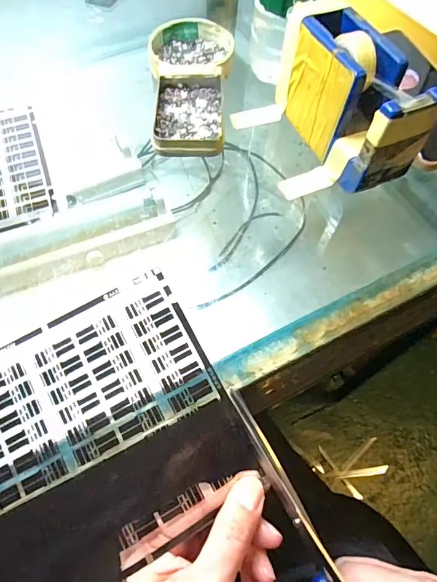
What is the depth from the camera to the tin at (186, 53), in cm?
39.0
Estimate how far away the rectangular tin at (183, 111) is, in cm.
35.2
